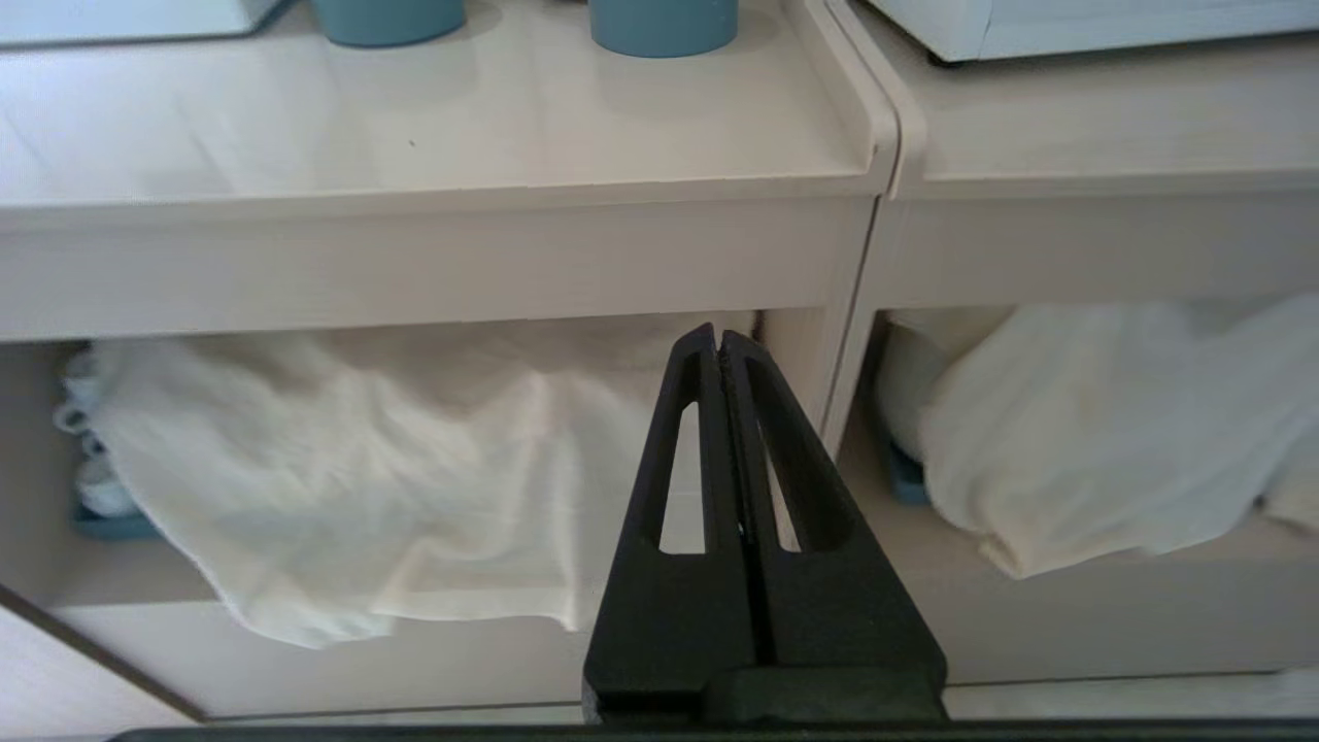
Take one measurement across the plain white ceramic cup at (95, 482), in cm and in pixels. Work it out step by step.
Actual size: about 7.4 cm
Endpoints: (83, 463), (117, 517)
Apparent size = sqrt((117 - 83)^2 + (517 - 463)^2) = 64 px
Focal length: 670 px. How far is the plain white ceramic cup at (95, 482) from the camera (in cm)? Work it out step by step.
Depth = focal length * actual size / apparent size = 670 * 7.4 / 64 = 77.5 cm
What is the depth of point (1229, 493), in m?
0.731
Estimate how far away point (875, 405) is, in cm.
85.8
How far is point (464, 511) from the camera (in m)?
0.728
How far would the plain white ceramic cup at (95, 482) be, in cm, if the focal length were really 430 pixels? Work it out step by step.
Depth = focal length * actual size / apparent size = 430 * 7.4 / 64 = 49.7 cm
